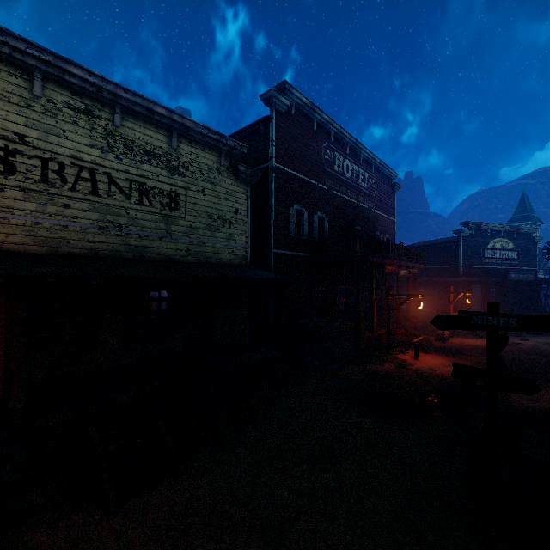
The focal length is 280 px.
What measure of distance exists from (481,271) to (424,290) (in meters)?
4.88

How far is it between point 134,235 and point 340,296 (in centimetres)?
2271

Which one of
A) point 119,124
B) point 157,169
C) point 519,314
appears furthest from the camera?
point 157,169

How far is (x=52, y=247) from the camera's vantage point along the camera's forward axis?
6.67m

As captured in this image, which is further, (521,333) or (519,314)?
(521,333)

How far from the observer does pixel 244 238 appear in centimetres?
1120

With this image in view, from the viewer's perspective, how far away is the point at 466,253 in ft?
78.9

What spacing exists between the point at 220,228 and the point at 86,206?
4.26 metres

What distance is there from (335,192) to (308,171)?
110 inches

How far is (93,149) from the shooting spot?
7293 mm

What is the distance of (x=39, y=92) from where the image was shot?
21.1 feet

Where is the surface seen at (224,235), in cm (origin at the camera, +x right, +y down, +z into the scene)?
(-191, -149, 1047)

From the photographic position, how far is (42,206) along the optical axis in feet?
21.4

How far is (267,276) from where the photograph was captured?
9.33 m

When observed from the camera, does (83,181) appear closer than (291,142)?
Yes

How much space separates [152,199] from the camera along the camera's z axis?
27.7ft

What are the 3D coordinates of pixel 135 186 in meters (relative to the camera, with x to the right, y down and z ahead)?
(-4.10, -2.59, 8.07)

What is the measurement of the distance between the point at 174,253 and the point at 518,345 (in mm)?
19486

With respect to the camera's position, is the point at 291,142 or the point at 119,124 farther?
the point at 291,142

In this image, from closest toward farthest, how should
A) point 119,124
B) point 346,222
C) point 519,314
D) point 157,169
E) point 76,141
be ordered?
1. point 519,314
2. point 76,141
3. point 119,124
4. point 157,169
5. point 346,222

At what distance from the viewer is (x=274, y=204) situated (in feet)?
41.7

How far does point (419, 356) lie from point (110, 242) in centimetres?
1406

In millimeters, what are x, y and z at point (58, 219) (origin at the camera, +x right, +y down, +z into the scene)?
(-5308, -1361, 6754)
